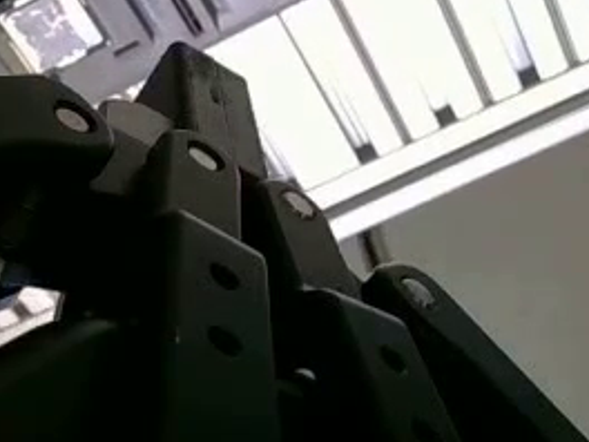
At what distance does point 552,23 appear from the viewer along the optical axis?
39.5 centimetres

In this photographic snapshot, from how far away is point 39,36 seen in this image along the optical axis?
34.2 centimetres

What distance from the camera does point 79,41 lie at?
1.135ft

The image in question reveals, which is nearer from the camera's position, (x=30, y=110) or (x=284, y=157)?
(x=30, y=110)

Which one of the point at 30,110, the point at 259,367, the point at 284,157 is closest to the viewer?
the point at 259,367

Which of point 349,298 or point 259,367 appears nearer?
point 259,367

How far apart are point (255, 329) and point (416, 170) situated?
35.6 centimetres

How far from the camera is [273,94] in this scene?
396mm

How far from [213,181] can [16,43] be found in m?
0.261

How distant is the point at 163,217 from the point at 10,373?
0.028 m

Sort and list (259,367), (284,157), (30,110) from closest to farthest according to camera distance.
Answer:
1. (259,367)
2. (30,110)
3. (284,157)

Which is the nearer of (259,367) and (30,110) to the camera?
(259,367)

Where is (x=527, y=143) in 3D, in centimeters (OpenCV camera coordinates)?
(10.7, -3.7, 43.2)

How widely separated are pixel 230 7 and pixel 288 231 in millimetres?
261

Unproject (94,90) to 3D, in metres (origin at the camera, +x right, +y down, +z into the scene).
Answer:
(-0.086, -0.056, 0.372)

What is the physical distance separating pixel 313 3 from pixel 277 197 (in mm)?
267

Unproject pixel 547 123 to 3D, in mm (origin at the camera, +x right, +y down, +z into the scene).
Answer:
(115, -46, 427)

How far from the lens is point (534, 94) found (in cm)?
41.6

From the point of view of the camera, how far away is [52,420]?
0.244ft

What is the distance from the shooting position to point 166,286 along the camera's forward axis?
86 millimetres

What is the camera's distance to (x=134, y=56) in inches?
14.20

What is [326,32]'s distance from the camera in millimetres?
381
